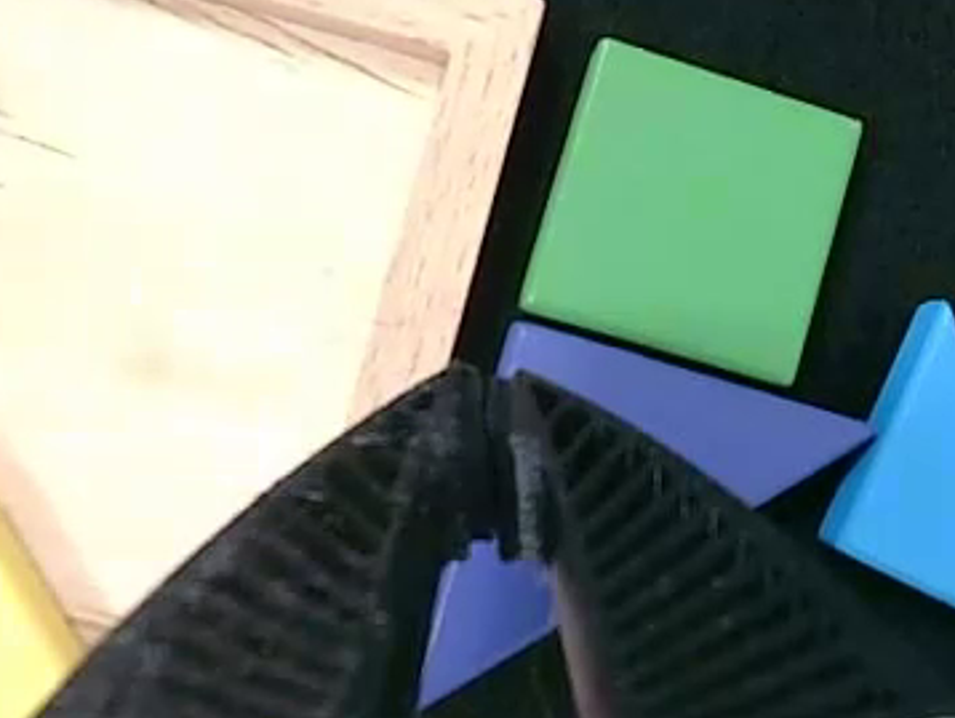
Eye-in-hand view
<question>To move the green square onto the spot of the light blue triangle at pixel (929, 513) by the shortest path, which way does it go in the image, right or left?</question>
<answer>right</answer>
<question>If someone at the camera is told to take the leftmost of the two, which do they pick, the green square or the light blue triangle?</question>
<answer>the green square</answer>
